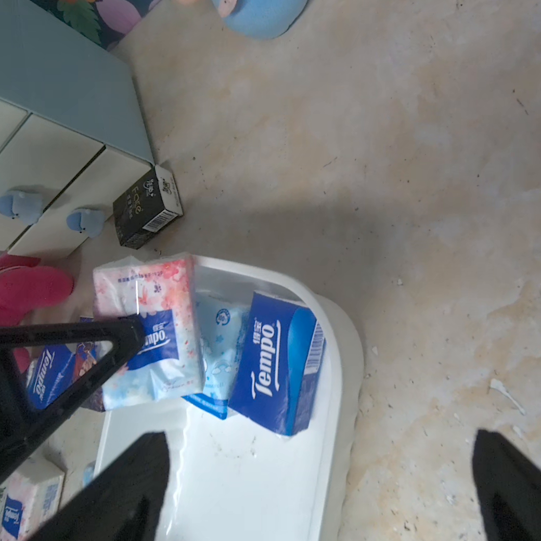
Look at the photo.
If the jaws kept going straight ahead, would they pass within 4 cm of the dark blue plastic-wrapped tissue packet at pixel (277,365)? no
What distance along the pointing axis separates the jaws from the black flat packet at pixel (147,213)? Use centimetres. about 23 cm
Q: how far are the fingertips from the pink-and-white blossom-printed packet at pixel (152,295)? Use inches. about 5 in
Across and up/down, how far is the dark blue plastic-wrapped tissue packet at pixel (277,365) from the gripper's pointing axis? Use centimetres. left: 2 cm, then down: 6 cm
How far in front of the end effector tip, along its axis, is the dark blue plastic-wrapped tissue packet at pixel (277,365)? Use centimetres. about 9 cm
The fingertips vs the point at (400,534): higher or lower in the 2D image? higher
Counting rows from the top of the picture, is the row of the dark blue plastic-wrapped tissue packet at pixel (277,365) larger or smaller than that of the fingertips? smaller
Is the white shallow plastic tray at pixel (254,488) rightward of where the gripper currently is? no
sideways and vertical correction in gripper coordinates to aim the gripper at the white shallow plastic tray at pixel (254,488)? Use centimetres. left: 4 cm, then down: 16 cm
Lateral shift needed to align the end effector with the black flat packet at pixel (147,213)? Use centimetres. left: 14 cm
